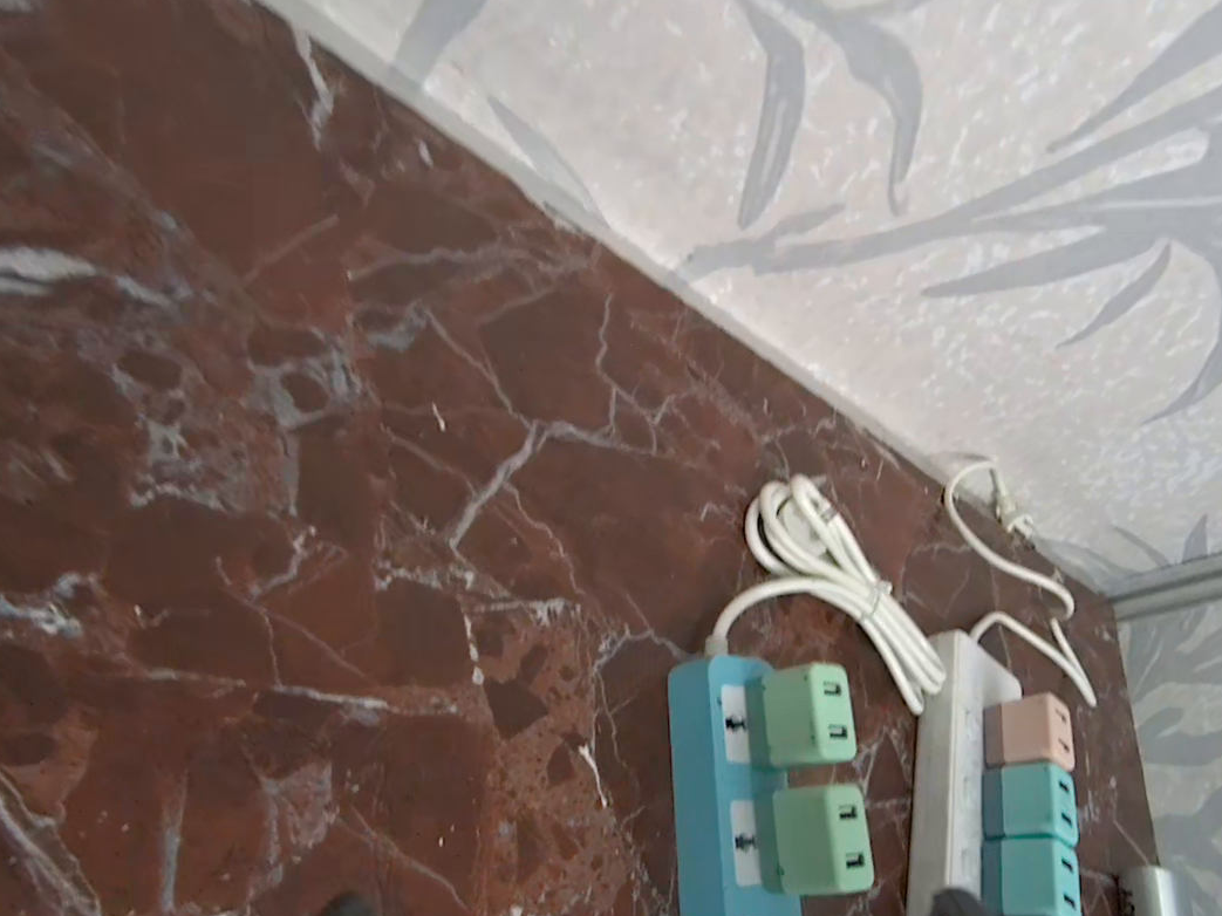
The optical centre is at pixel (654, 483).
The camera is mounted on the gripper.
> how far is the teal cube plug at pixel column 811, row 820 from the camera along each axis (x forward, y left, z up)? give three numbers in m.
(0.347, -0.069, -0.137)
